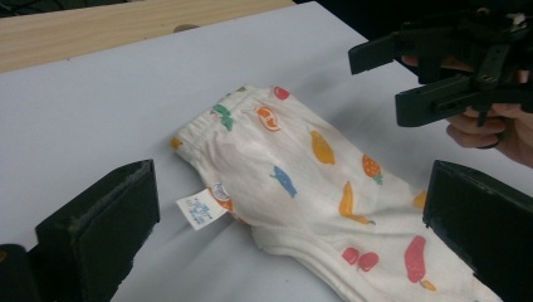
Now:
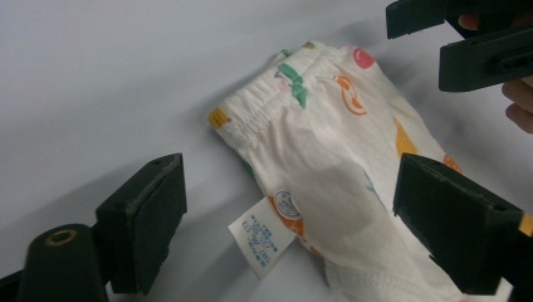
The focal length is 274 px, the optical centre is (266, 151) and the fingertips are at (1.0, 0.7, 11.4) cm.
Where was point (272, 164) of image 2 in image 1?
[210, 168]
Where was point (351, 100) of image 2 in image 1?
[266, 122]
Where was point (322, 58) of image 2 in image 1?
[247, 97]
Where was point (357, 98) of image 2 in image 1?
[274, 120]
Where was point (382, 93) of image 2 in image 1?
[299, 115]
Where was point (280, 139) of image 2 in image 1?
[213, 151]
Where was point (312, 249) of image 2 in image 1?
[240, 220]
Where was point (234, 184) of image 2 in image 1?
[191, 186]
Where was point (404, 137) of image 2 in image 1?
[322, 145]
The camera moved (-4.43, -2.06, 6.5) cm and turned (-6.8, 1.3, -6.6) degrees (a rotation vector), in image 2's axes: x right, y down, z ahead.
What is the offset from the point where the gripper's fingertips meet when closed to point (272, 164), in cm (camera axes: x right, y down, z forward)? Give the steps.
In image 1: (210, 168)
Lens distortion: small
Corrected for the turn = (210, 168) rotated by (6.8, -1.3, 6.6) degrees = (204, 129)
Parallax in x = 204 - 272 = -68 px
Pixels from centre = 204 - 266 = -62 px
Depth = (focal length × move right - pixels from centre × move ahead) / parallax = (274 × (-4.43) - (-62) × 6.5) / (-68) = (-1213.82 - (-403)) / (-68) = -810.82 / (-68) = 11.9 cm
Right of the camera = (x - centre x) × depth / focal length = (272 - 266) × 11.9 / 274 = 0.3 cm
Down from the camera = (y - centre y) × depth / focal length = (164 - 151) × 11.9 / 274 = 0.6 cm
From the fingertips = (right, down, depth) - fingertips = (0.3, 0.6, 11.9) - (1.0, 0.7, 11.4) = (-0.7, -0.1, 0.5) cm
Between the fingers? maybe
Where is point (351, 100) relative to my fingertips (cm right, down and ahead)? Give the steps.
In image 1: (266, 122)
Lens distortion: small
Corrected for the turn = (266, 122) rotated by (6.8, -1.3, 6.6) degrees = (265, 88)
Parallax in x = 265 - 351 = -86 px
Pixels from centre = 265 - 266 = -1 px
Depth = (focal length × move right - pixels from centre × move ahead) / parallax = (274 × (-4.43) - (-1) × 6.5) / (-86) = (-1213.82 - (-6.5)) / (-86) = -1207.32 / (-86) = 14.0 cm
Right of the camera = (x - centre x) × depth / focal length = (351 - 266) × 14.0 / 274 = 4.3 cm
Down from the camera = (y - centre y) × depth / focal length = (100 - 151) × 14.0 / 274 = -2.6 cm
From the fingertips = (right, down, depth) - fingertips = (4.3, -2.6, 14.0) - (1.0, 0.7, 11.4) = (3.3, -3.3, 2.6) cm
Between the fingers? no
